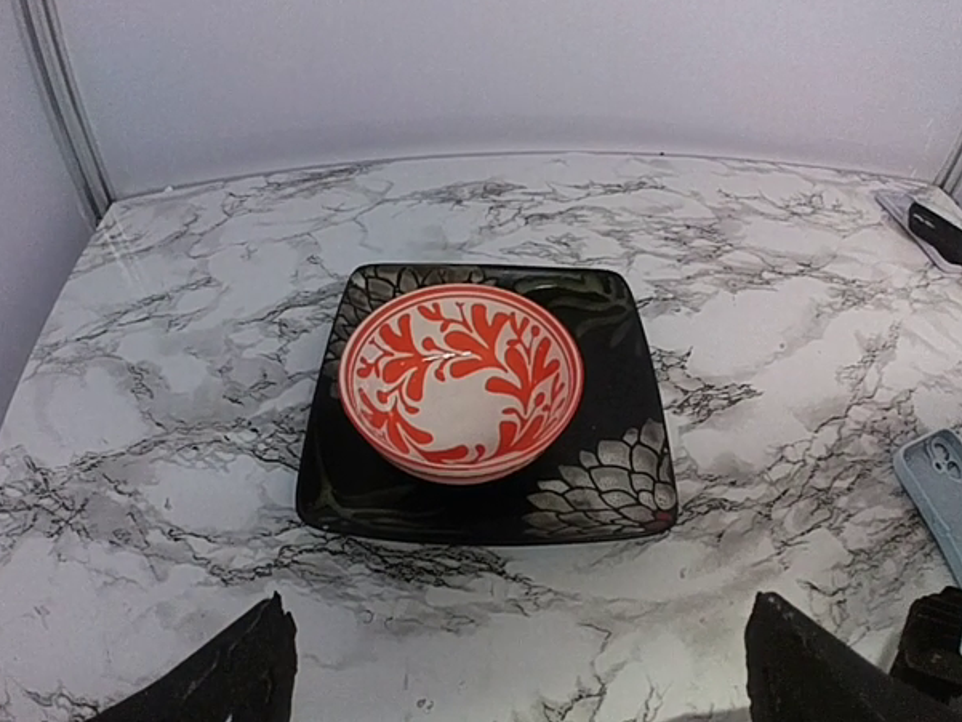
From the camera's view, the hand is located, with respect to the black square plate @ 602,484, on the left.
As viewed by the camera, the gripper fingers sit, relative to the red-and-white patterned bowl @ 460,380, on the right.
